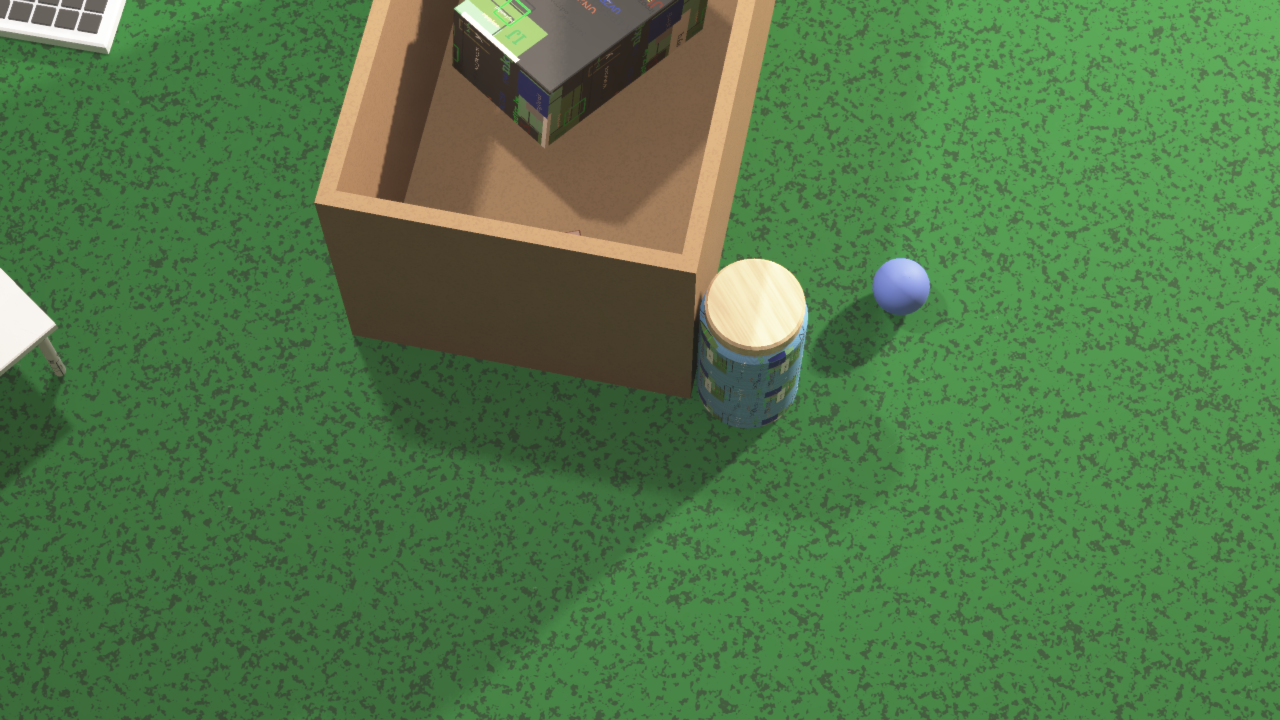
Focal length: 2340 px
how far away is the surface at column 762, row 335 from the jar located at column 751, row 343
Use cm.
1 centimetre.
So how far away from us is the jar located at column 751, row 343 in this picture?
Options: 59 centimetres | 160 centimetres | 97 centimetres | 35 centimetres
160 centimetres
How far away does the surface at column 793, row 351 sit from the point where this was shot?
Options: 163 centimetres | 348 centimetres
163 centimetres
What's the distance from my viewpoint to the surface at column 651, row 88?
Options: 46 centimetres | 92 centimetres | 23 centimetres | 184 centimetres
184 centimetres
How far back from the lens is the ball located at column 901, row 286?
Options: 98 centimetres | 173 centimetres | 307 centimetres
173 centimetres
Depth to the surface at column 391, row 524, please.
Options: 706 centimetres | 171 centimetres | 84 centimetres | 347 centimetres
171 centimetres
